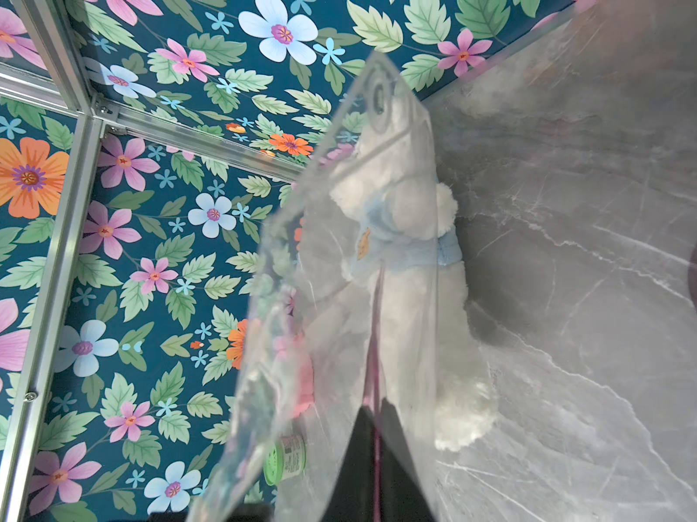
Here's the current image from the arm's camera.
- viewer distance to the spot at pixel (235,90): 46 cm
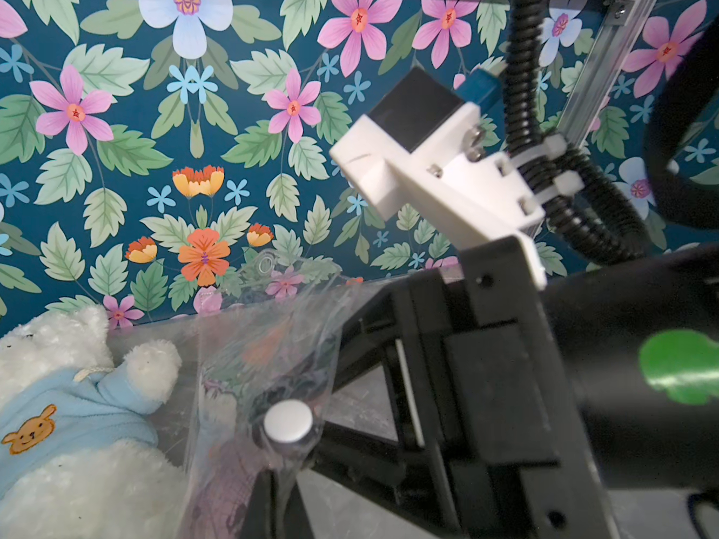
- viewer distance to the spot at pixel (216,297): 50 cm
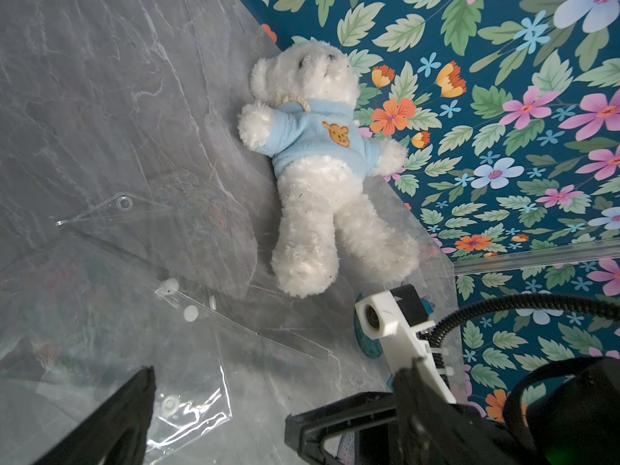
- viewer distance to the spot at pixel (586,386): 17 cm
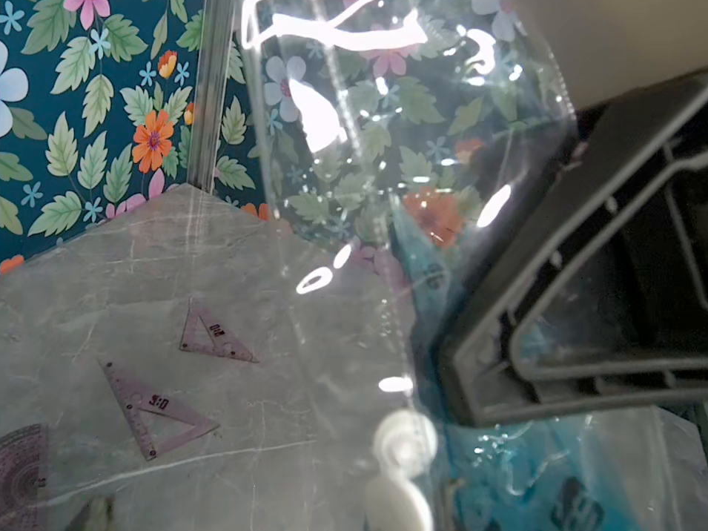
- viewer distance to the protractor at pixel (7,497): 33 cm
